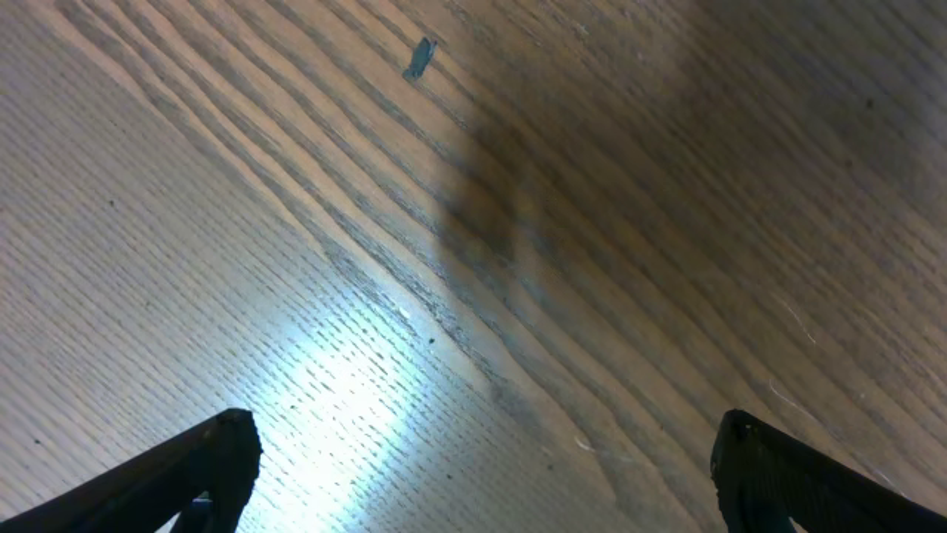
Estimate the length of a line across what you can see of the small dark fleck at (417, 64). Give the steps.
Physical size ≈ 1.5 cm
Opposite edges: (410, 80), (430, 40)
Size in the image = √((430 − 410)² + (80 − 40)²) = 45 px
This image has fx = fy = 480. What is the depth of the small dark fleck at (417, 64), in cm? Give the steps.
Distance from the camera = focal length × physical size ÷ size in the image = 480 × 1.5 ÷ 45 = 16.0 cm
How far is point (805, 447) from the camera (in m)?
0.07
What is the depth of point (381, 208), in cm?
17.1
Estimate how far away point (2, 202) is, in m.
0.18
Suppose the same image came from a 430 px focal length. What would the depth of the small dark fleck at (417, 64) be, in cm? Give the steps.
Distance from the camera = focal length × physical size ÷ size in the image = 430 × 1.5 ÷ 45 = 14.3 cm
